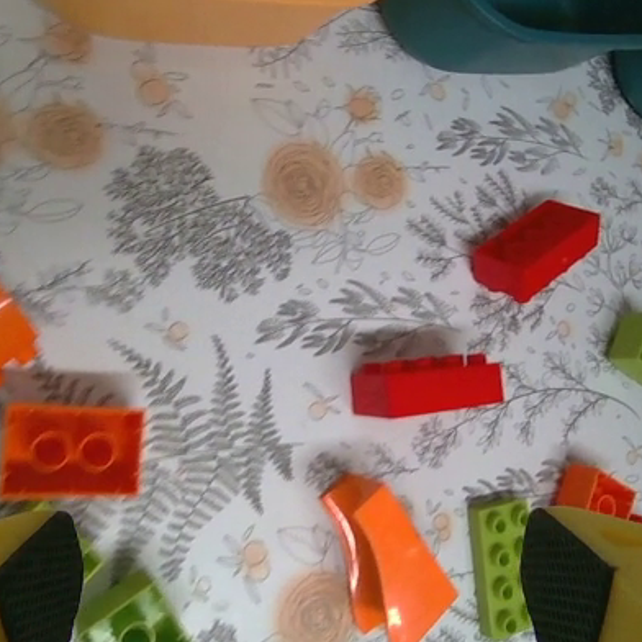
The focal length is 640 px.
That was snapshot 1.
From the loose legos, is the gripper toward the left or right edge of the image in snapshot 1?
left
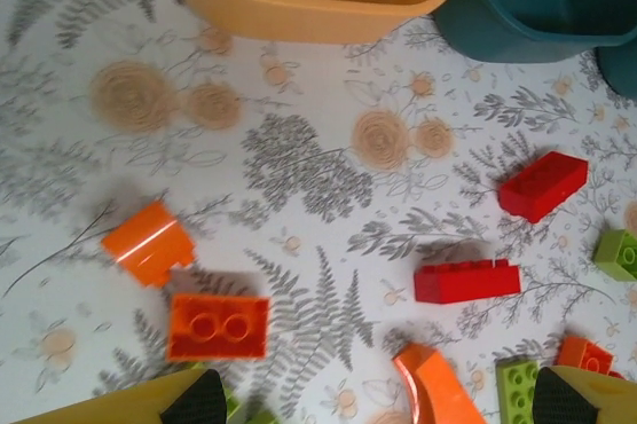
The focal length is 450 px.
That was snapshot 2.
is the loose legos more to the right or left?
right
